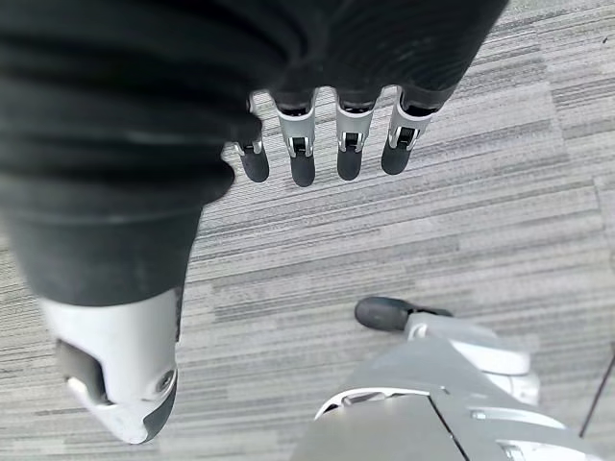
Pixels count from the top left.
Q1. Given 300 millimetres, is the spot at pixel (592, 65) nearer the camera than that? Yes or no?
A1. no

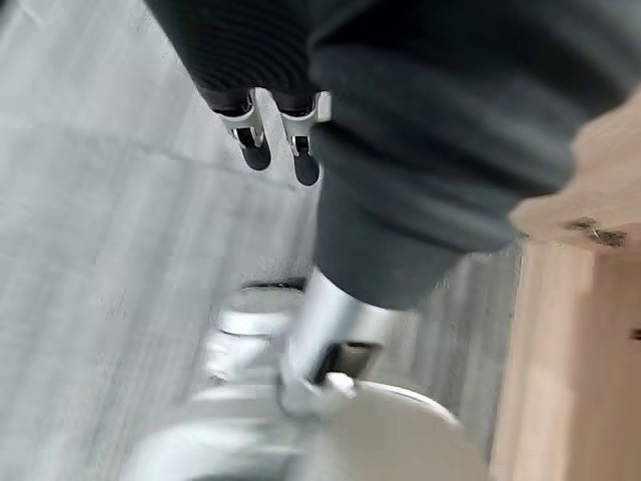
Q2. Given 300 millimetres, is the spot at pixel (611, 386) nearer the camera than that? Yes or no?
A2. no

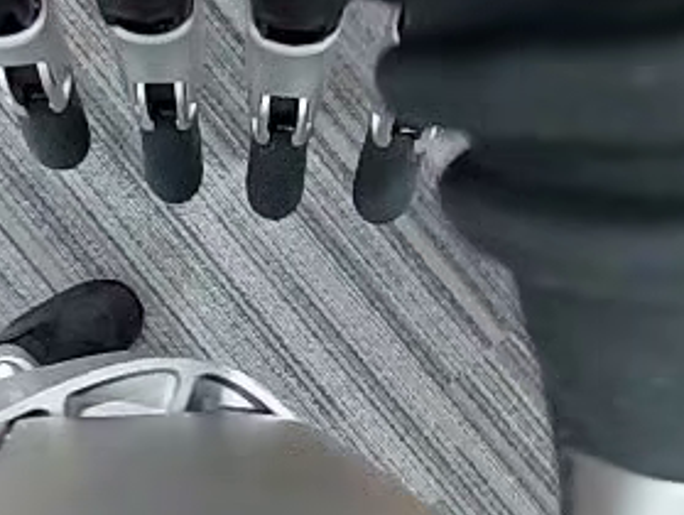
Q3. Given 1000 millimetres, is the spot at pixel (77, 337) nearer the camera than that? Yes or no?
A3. yes

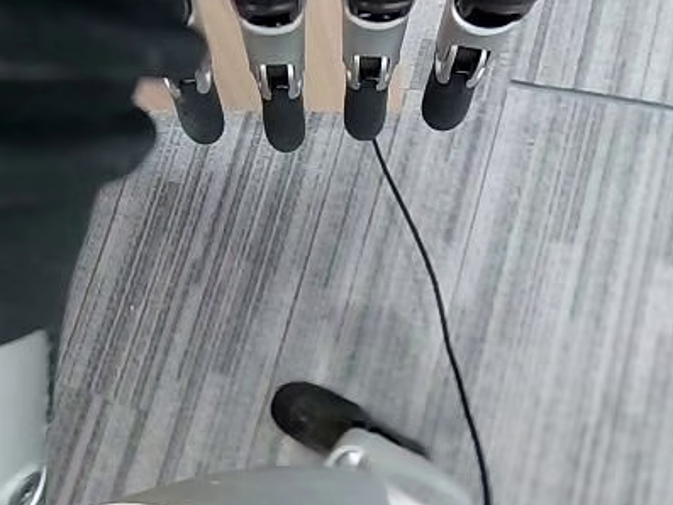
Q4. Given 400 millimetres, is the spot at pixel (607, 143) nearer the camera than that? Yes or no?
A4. no

